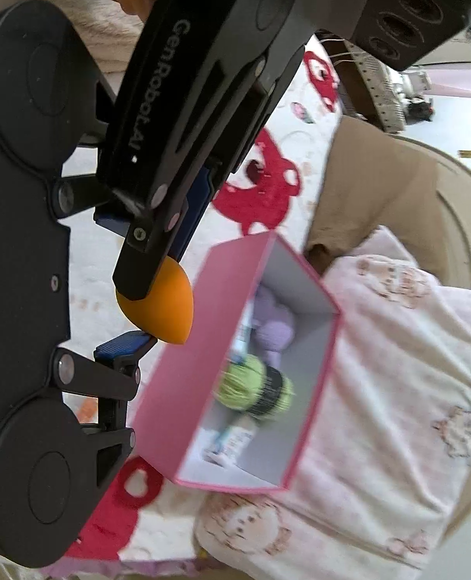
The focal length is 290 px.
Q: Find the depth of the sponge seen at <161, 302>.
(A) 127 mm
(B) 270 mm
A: A
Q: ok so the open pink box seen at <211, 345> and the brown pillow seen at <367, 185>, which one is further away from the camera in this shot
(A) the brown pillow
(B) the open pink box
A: A
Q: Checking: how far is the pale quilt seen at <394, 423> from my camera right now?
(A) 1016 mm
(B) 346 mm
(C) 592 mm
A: B
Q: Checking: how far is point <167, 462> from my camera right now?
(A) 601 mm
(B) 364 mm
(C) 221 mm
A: C
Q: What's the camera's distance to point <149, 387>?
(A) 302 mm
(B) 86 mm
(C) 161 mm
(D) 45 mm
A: A
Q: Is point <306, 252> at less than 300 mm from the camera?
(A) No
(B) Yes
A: A
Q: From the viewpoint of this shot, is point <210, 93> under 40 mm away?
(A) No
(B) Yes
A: A
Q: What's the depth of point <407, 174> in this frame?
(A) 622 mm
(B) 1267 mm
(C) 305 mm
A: A
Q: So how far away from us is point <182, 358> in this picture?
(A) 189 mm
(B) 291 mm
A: B
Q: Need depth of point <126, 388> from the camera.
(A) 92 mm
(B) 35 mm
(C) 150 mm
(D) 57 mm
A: A
